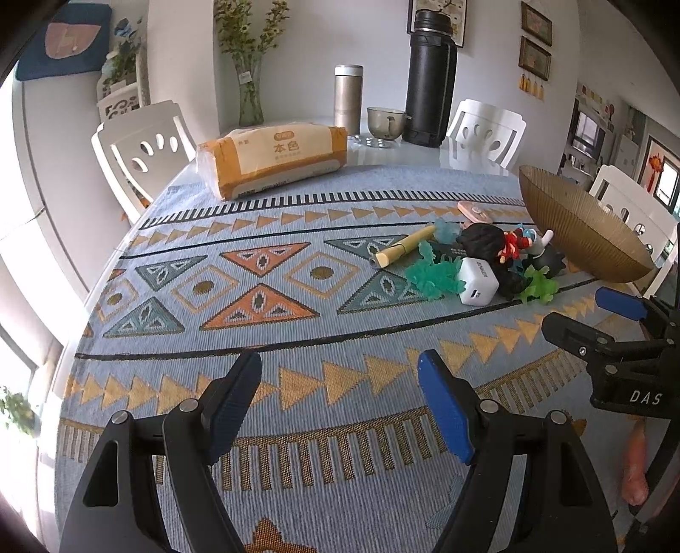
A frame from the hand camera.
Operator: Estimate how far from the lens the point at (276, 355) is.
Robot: Depth: 6.1 in.
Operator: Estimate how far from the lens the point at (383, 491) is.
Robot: Depth: 3.8 in.
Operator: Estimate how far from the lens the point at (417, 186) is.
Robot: Depth: 14.0 in.
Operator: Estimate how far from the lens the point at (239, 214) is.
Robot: Depth: 11.0 in.
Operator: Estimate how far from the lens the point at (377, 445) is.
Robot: Depth: 4.6 in.
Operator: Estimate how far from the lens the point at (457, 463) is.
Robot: Depth: 4.1 in.
